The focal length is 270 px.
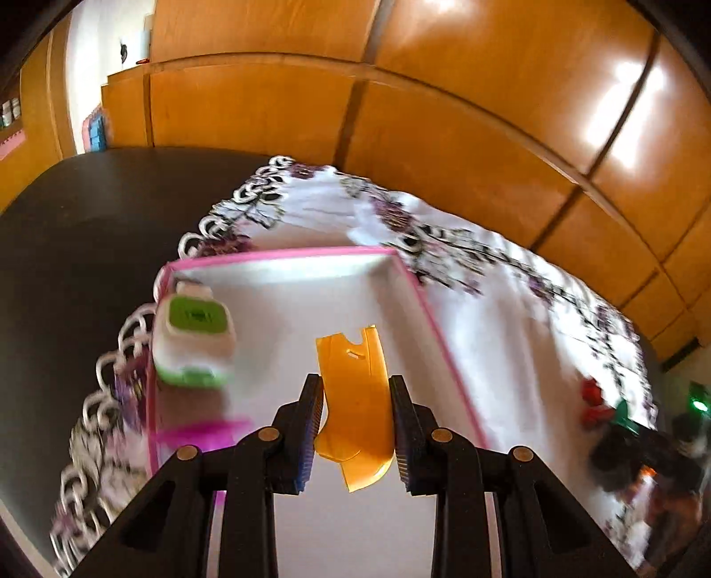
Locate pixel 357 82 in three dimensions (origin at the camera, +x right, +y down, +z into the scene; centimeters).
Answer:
(0.5, -30.5, 27.1)

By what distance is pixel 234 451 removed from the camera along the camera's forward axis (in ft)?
0.215

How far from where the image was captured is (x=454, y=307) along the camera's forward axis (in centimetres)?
24.6

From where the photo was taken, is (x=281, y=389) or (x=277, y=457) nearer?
(x=277, y=457)

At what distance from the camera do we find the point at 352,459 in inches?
3.54

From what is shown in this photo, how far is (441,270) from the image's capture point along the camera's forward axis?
27.3cm

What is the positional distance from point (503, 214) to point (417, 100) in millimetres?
233

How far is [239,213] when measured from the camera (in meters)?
0.253

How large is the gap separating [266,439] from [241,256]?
153mm

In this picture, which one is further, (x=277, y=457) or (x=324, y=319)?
(x=324, y=319)

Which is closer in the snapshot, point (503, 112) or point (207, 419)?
point (207, 419)

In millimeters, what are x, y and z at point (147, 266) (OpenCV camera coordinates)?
(-190, -41, 197)

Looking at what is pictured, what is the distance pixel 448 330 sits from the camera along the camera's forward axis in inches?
9.00

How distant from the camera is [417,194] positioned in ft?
1.307

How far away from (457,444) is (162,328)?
141 mm

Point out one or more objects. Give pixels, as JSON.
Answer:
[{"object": "dark bench", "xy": [89, 231]}]

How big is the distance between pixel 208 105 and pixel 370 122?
266 mm

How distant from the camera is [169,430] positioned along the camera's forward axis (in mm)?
125
